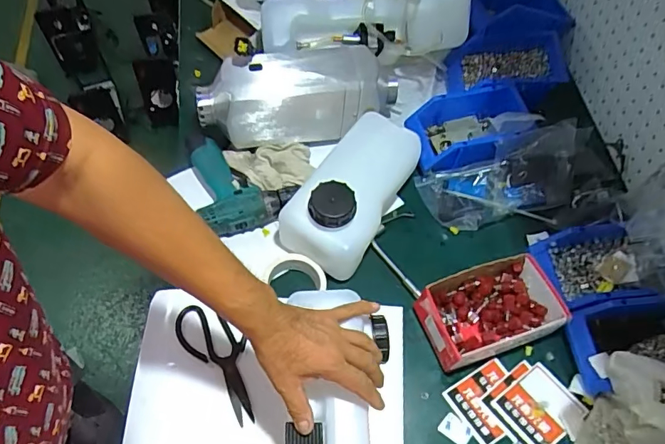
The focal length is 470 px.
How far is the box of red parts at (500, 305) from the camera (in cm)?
67.4
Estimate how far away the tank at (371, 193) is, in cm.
72.9
